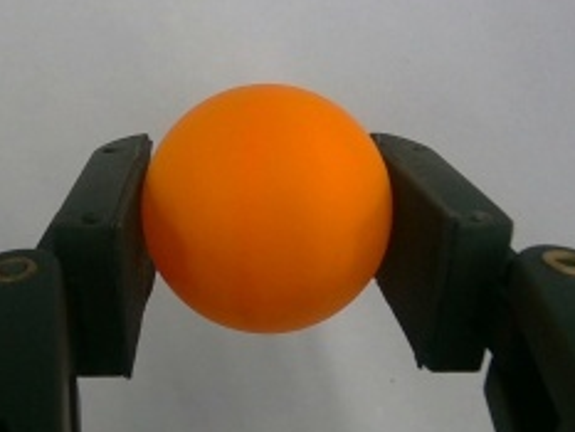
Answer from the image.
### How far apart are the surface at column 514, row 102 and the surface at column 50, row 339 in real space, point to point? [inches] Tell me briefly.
Looks like 6.5 in.

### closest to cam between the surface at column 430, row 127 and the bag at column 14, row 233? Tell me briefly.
I can't see the bag here.

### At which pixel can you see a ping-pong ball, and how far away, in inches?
column 265, row 206, 3.3 in

